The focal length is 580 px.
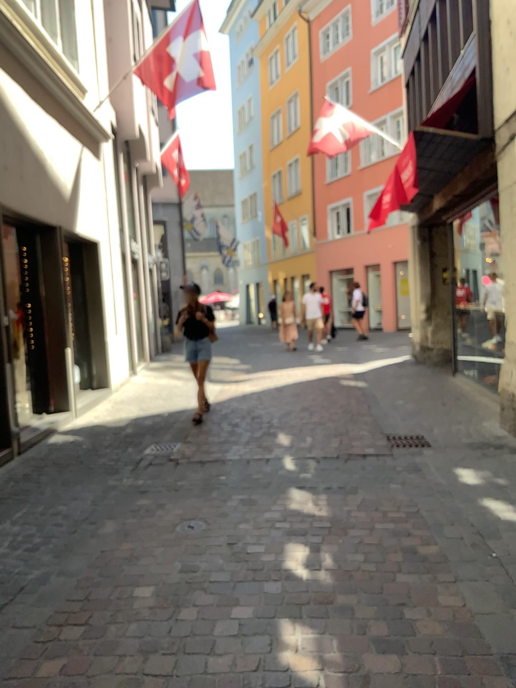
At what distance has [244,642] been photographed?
2309 mm

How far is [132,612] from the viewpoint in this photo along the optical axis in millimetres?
2607

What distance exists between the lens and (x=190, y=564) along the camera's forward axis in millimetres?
3047

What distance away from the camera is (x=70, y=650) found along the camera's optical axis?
2.37m

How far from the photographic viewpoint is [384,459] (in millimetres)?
4879

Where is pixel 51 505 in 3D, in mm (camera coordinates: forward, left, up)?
(4102, 1463, -1148)

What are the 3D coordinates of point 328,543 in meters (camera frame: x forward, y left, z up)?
(3.23, -0.38, -1.11)

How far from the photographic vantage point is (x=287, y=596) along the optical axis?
8.71ft

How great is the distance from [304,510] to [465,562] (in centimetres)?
110

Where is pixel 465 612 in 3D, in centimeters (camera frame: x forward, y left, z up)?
(250, -88, -116)

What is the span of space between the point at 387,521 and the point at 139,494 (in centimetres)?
180

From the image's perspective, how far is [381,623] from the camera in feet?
7.93

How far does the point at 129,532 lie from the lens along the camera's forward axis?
11.7 ft

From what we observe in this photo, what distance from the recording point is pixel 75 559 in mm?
3229
